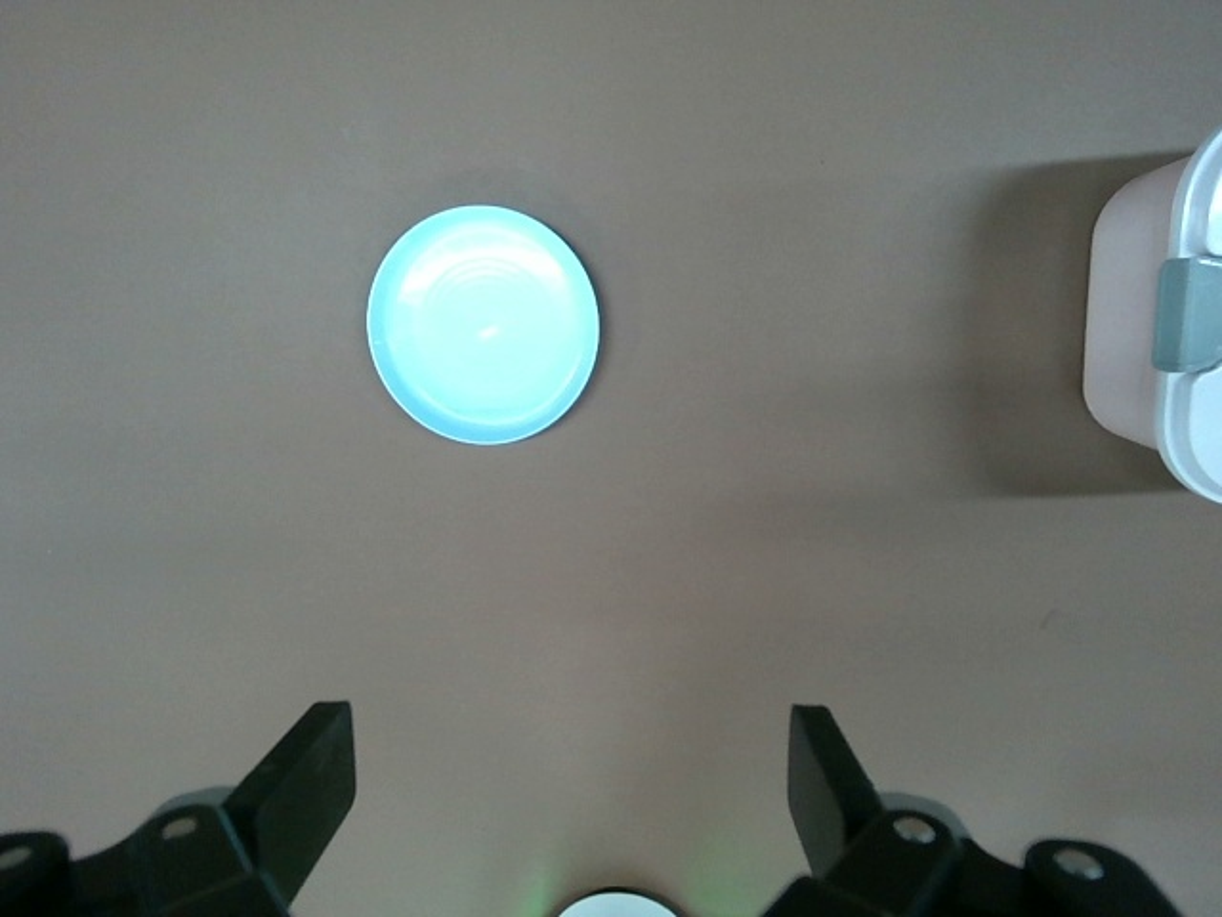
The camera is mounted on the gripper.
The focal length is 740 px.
> Do you think the blue plate at x=482, y=297 is narrow enough for the gripper fingers if they open to 100 millimetres? Return JSON.
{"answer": false}
> From the camera's view, to reach the green-and-grey component, which way must the blue plate at x=482, y=297 travel horizontally? Return JSON.
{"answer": "right"}
